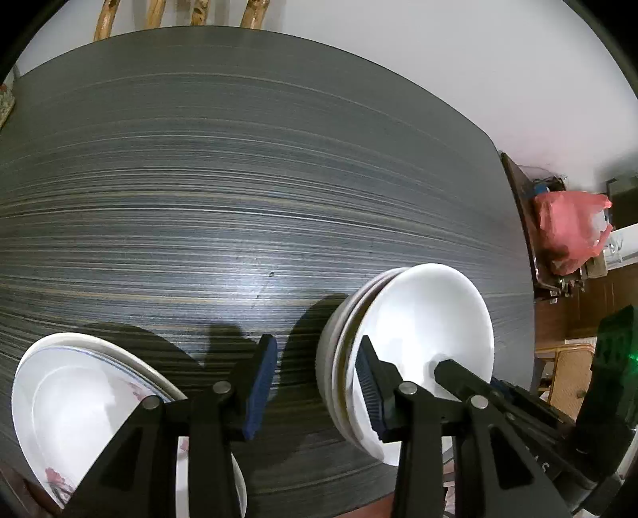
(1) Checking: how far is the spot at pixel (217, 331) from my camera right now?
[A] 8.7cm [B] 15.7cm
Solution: B
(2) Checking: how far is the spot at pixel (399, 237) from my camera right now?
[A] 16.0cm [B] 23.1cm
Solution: B
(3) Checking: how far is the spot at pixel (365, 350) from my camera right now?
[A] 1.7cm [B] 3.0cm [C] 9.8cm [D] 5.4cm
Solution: C
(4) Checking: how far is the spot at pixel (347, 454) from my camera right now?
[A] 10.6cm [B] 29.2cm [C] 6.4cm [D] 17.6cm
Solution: D
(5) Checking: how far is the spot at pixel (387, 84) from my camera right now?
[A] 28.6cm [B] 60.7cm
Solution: A
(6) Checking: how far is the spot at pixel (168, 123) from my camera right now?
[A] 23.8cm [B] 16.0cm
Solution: B
